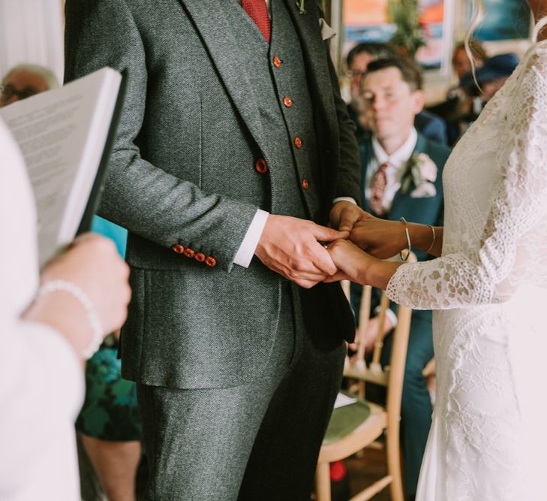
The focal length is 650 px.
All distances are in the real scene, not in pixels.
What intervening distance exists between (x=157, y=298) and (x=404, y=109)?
235 cm

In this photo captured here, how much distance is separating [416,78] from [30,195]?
303 cm

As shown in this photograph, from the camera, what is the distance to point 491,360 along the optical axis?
1265 mm

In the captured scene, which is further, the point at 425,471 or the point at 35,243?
the point at 425,471

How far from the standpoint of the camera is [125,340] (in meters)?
1.40

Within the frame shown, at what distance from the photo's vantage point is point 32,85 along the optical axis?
255 cm

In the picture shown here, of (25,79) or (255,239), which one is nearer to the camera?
(255,239)

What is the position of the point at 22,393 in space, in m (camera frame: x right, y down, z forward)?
(-0.23, 0.13, 0.60)

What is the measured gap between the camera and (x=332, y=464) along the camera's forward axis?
2469 mm

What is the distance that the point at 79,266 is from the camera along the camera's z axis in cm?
71

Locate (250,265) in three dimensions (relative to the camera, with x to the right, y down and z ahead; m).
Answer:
(-0.05, 0.03, 1.39)

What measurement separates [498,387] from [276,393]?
1.62 ft

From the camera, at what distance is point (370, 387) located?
3.33 metres

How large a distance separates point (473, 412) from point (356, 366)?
1.19 meters

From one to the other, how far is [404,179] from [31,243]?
269 cm

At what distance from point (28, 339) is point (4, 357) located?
37 millimetres

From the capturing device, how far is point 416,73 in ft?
11.2

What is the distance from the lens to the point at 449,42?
5.15 meters

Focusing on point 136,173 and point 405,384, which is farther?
point 405,384

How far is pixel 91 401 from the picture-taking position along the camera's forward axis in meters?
2.31

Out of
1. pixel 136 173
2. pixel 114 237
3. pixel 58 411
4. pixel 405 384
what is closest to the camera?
pixel 58 411

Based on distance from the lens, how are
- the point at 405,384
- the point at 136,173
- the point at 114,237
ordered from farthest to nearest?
the point at 405,384, the point at 114,237, the point at 136,173

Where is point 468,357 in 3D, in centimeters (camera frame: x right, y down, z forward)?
(38, 21, 129)
